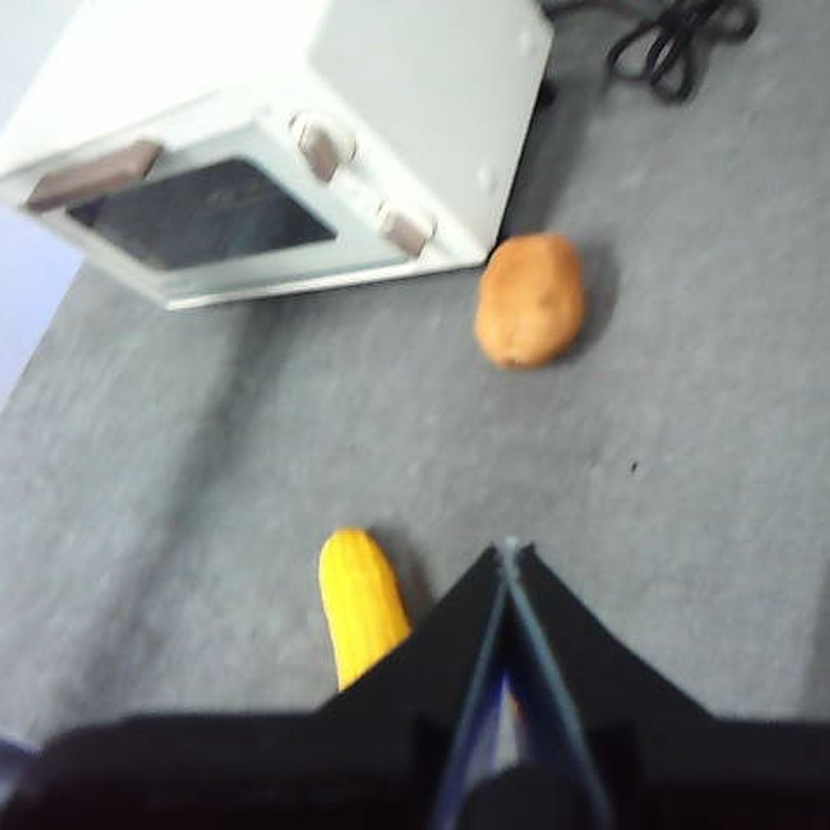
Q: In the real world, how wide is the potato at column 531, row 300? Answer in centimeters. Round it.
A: around 6 centimeters
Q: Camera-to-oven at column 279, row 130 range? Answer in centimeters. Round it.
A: around 43 centimeters
